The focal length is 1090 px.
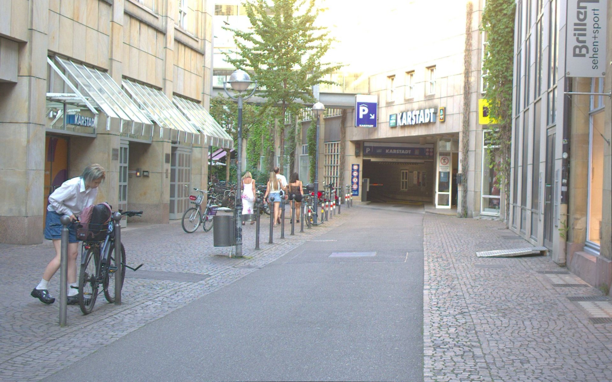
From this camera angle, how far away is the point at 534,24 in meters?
27.0

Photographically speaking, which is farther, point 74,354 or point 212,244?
point 212,244

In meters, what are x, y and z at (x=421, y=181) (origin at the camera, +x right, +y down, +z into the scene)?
(6.53, -0.32, 60.65)

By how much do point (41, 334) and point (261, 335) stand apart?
2046mm

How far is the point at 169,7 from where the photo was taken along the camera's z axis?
30998mm

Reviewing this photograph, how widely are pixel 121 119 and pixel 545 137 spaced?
30.1ft

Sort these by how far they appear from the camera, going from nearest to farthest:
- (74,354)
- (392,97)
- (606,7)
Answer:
(74,354) → (606,7) → (392,97)

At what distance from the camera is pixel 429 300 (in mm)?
13177

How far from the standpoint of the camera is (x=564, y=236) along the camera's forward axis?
18750 mm

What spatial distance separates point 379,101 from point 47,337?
1637 inches

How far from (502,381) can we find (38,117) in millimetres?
14744

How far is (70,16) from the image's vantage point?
22.7 m

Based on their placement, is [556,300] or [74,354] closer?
[74,354]

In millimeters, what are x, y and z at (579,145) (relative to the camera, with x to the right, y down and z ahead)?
(4559, -688, 18071)

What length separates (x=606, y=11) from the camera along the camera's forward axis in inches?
551

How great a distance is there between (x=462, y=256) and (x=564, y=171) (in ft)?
8.88

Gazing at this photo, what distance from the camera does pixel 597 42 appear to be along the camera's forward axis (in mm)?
14041

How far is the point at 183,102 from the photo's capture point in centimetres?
3249

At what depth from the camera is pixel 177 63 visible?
103ft

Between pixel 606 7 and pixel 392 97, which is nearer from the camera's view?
pixel 606 7

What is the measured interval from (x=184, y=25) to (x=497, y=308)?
69.5ft

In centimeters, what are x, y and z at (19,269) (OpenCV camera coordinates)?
(-436, 126, 1675)

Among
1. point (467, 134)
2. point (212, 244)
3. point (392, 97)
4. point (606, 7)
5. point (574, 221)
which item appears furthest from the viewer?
point (392, 97)
